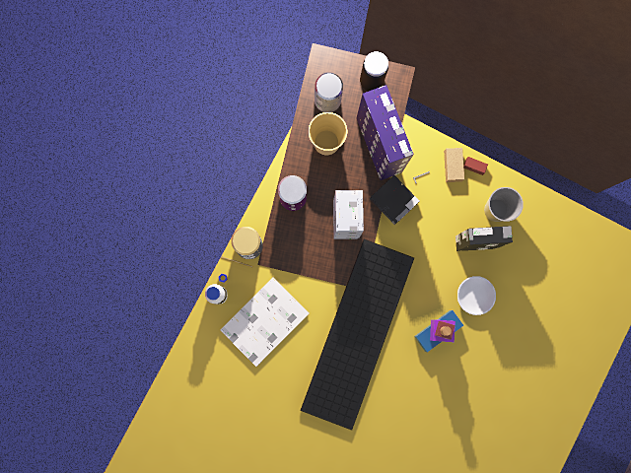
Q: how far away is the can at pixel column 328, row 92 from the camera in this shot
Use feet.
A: ~6.1 ft
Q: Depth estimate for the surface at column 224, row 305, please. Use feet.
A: ~6.3 ft
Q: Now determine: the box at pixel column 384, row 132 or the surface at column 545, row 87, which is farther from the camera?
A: the surface at column 545, row 87
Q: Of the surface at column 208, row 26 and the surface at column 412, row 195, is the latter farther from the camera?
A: no
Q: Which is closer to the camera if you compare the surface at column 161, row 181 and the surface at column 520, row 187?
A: the surface at column 520, row 187
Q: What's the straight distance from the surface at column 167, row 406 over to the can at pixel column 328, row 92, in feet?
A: ~2.7 ft
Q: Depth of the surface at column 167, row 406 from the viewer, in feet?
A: ~6.2 ft
